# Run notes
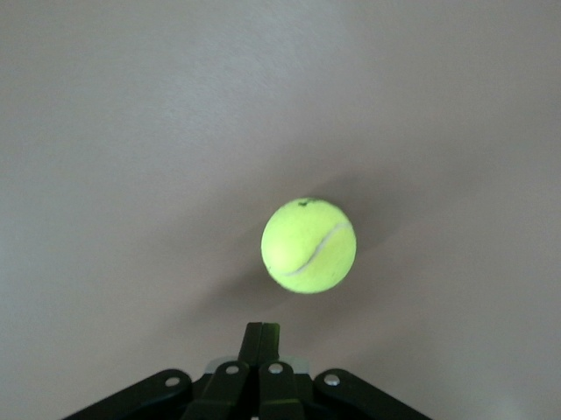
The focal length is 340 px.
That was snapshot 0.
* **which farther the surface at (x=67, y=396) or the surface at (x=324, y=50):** The surface at (x=67, y=396).
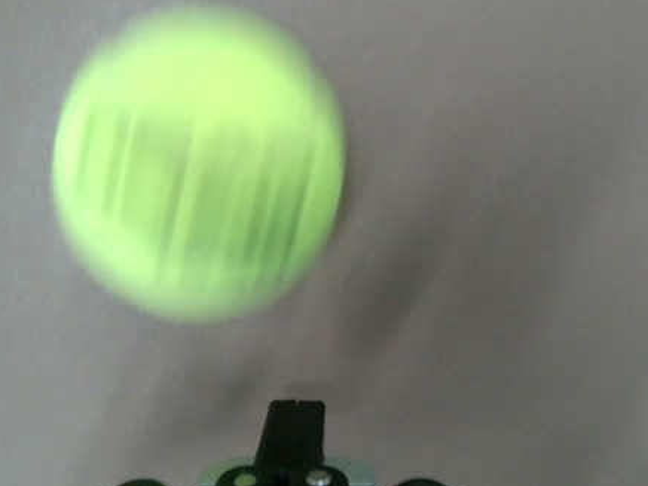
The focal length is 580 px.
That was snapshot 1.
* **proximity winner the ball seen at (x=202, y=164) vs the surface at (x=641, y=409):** The ball seen at (x=202, y=164).
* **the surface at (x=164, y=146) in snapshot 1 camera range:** 6 inches.
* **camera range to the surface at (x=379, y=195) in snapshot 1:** 7 inches.
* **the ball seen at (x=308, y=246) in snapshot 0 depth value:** 9 inches.
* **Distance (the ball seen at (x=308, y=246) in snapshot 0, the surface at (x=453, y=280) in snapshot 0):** 6 inches.
